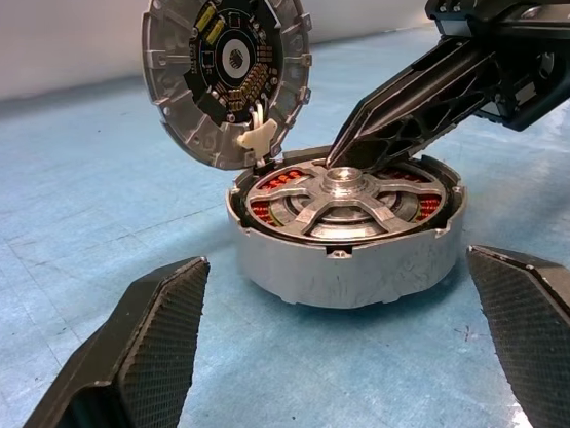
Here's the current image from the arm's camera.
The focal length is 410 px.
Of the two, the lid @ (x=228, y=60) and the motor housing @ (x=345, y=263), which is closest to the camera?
Going with the motor housing.

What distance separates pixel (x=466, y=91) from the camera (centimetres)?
Somewhere near 14.9 cm.

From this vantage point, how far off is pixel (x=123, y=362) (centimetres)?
That's 6.5 cm.

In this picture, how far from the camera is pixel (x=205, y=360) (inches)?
Somewhere near 5.2 in.

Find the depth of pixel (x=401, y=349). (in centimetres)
It's roughly 13.1 cm from the lens.

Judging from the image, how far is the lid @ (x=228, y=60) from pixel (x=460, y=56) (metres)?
Roughly 0.091 m.

